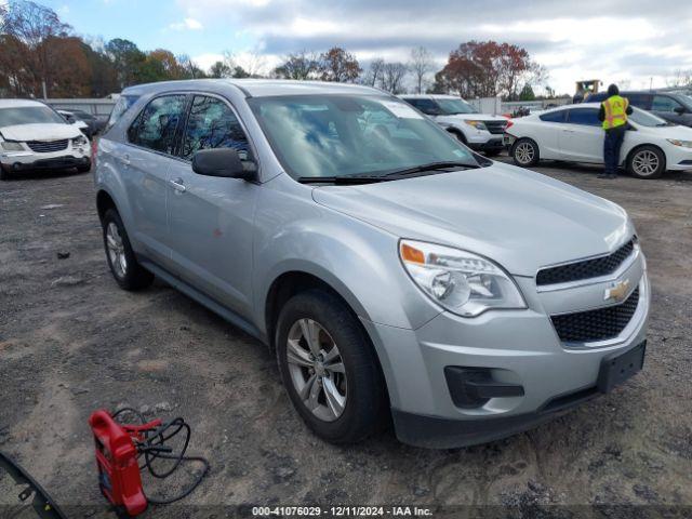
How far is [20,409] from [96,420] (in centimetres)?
113

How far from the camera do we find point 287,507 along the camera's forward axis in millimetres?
2395

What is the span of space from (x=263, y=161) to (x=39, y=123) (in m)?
12.0

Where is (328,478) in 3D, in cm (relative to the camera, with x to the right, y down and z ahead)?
(-8, 99, 257)

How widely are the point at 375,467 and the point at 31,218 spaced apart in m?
7.56

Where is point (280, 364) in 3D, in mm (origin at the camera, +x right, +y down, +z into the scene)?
(-343, 552, 2984)

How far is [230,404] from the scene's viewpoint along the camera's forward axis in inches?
125

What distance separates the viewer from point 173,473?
260cm

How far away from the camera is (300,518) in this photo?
2.34m

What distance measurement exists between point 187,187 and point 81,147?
10.8 m

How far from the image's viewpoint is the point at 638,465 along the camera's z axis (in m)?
2.59

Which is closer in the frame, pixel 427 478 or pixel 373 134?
pixel 427 478

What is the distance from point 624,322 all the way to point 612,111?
31.3ft

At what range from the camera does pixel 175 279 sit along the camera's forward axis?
4070 mm

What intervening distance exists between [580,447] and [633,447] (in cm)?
25

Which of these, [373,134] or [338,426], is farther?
[373,134]

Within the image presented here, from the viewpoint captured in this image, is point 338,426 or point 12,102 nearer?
point 338,426

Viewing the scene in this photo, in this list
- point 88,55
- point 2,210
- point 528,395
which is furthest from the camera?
point 88,55

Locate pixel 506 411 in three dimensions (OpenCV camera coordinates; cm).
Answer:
(64, 60, 226)

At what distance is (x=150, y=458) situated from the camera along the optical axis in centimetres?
263

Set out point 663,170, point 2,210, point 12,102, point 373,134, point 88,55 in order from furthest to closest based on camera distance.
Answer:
point 88,55, point 12,102, point 663,170, point 2,210, point 373,134

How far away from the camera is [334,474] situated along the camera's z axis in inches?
102

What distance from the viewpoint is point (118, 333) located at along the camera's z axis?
4152 mm
